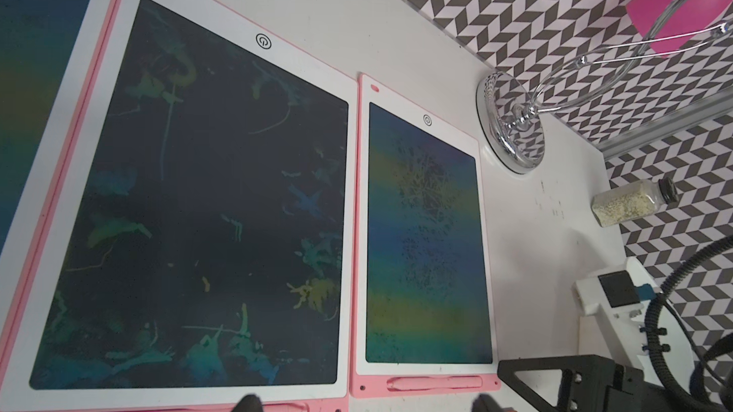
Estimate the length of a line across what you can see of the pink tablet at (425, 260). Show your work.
Real size: about 28.6 cm
Edges: (425, 110), (425, 394)
Size in the image = 394 - 110 = 284 px
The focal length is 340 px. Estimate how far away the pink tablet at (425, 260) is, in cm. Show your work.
Distance = focal length * real size / size in the image = 340 * 28.6 / 284 = 34.2 cm
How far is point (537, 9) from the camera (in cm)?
48.7
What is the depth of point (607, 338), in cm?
44.3
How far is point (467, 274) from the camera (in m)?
0.374
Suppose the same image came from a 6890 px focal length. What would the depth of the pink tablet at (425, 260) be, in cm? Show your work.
Distance = focal length * real size / size in the image = 6890 * 28.6 / 284 = 693.9 cm
